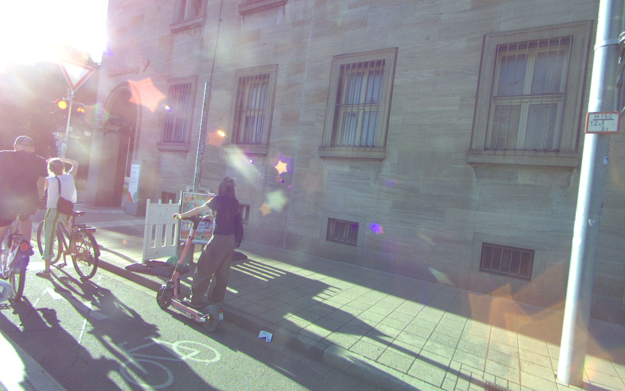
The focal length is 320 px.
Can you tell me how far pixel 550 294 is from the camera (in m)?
5.47

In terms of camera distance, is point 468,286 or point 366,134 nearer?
point 468,286

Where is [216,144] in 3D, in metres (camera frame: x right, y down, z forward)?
(-3.03, -1.77, 9.98)

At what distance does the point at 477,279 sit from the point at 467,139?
259 centimetres

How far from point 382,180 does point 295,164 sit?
240cm

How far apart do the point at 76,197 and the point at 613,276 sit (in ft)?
27.5

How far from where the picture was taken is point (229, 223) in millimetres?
3992

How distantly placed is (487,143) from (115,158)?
14405 millimetres

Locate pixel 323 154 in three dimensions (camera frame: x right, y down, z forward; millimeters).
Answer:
(240, -1167, 7837)

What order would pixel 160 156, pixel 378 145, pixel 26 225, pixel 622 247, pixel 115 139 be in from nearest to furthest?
pixel 26 225
pixel 622 247
pixel 378 145
pixel 160 156
pixel 115 139

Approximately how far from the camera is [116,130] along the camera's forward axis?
13.9 m

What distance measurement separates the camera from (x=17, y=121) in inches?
1287

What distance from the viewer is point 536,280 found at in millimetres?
5593

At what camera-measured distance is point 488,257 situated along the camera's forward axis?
613 centimetres

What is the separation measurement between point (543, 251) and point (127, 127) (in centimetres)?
1589

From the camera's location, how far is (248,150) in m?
9.10

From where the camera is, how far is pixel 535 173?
5.68 metres

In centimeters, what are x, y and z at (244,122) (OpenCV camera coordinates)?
(-211, -241, 979)

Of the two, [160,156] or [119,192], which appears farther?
[119,192]

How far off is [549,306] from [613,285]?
91 cm

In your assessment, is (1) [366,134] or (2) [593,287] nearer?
(2) [593,287]

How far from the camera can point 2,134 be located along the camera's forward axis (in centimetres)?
3293

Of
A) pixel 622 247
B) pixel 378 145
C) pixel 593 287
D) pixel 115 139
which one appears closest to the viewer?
pixel 593 287
